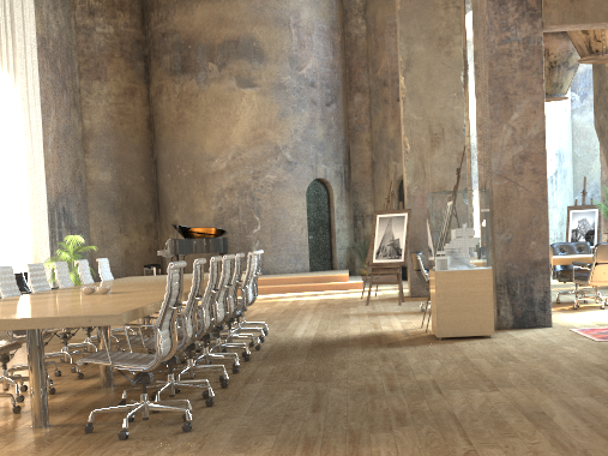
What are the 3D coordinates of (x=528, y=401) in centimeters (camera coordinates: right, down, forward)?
(145, 112, 676)

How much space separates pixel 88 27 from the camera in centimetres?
2603

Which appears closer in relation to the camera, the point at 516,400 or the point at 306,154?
the point at 516,400

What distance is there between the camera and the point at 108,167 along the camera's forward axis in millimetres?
26146

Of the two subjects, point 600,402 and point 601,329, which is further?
point 601,329

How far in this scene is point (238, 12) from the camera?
25487 millimetres

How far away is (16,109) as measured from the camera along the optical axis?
66.5ft

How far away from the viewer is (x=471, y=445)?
542 centimetres

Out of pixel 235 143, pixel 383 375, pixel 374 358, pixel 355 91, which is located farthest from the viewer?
pixel 355 91

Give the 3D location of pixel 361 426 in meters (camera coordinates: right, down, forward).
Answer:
(0.34, 1.17, 6.14)

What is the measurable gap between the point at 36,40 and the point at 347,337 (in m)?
13.3

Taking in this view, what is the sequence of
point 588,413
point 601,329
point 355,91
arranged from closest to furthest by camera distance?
point 588,413, point 601,329, point 355,91

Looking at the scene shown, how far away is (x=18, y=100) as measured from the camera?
2029 cm

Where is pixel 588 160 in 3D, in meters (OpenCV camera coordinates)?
(7.22, -1.70, 27.03)

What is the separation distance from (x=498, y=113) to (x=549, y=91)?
9518mm

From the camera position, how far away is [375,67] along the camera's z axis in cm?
2680

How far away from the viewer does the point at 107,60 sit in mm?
26270

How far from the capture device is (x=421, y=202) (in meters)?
18.8

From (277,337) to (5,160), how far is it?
9134 mm

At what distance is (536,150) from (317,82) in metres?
14.7

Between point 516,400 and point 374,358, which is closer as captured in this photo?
point 516,400

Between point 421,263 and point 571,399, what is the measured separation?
7969mm

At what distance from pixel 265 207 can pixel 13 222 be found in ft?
24.2
